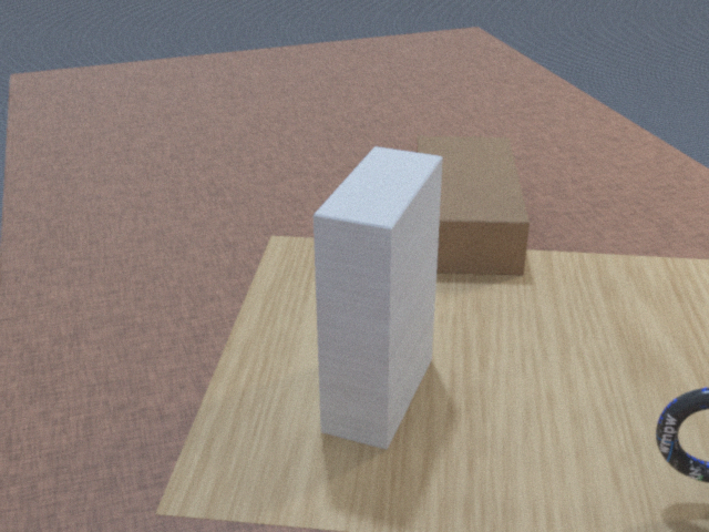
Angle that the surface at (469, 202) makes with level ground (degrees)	0
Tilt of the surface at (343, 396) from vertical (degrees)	0
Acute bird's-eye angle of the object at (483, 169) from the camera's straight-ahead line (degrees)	4
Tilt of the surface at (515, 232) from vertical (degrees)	0
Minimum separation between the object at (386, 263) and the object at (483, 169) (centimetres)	9
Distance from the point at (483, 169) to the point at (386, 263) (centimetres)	28
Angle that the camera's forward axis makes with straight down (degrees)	59
